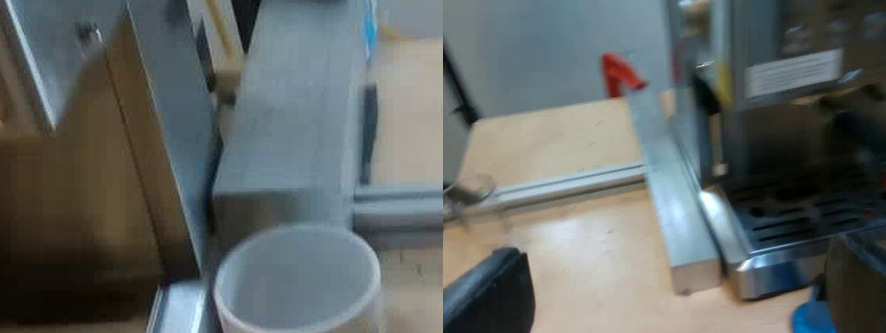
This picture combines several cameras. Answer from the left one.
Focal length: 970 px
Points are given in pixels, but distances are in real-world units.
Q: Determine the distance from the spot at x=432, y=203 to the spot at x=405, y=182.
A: Roughly 0.072 m.
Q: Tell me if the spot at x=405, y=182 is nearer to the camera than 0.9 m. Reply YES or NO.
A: YES.
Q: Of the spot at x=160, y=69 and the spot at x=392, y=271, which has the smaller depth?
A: The spot at x=160, y=69.
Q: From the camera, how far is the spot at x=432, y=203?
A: Roughly 0.599 m.
